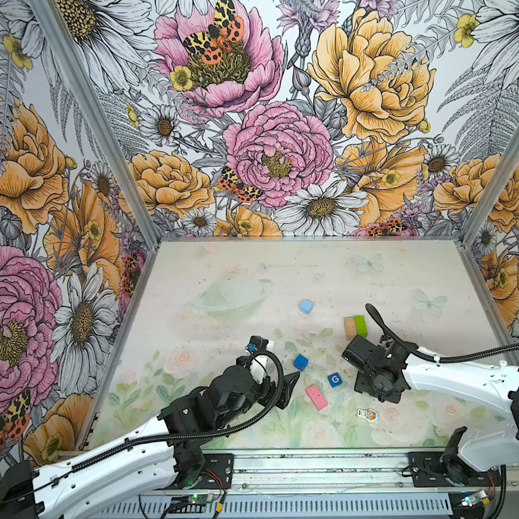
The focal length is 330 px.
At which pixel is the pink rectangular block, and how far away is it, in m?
(314, 393), 0.860 m
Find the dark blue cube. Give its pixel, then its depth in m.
(300, 362), 0.910 m
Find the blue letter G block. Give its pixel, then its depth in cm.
(334, 379), 88.4 cm
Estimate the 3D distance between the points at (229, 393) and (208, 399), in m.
0.055
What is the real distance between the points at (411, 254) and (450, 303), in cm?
23.3
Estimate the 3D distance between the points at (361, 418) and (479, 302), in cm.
56.8
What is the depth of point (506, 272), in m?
1.055
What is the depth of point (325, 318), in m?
1.020
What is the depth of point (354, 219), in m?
1.222
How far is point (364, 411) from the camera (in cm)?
82.7
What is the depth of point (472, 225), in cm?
120.9
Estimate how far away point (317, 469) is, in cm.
76.9
